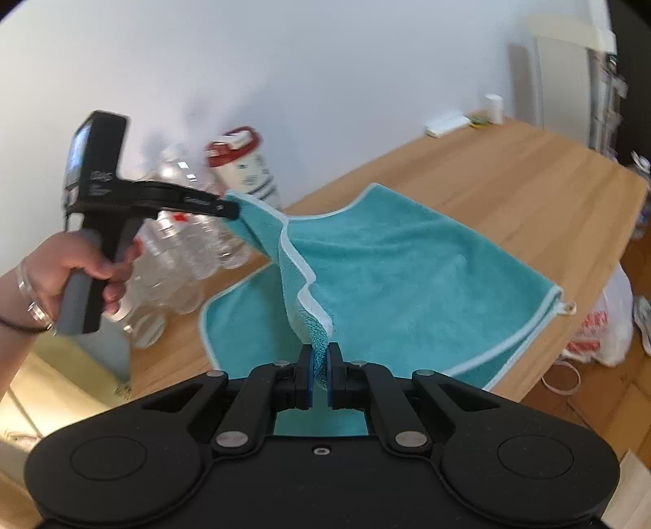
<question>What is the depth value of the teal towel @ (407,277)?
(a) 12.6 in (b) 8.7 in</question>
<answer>a</answer>
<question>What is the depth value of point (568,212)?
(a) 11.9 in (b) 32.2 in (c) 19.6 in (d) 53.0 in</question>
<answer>a</answer>
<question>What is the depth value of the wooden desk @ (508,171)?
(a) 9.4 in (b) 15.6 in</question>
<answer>b</answer>
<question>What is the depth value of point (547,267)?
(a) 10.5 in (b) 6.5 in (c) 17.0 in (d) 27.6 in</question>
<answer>a</answer>
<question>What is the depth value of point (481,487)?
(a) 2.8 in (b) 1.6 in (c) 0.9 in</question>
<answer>b</answer>
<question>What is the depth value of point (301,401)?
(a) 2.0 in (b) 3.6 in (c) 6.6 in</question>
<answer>b</answer>
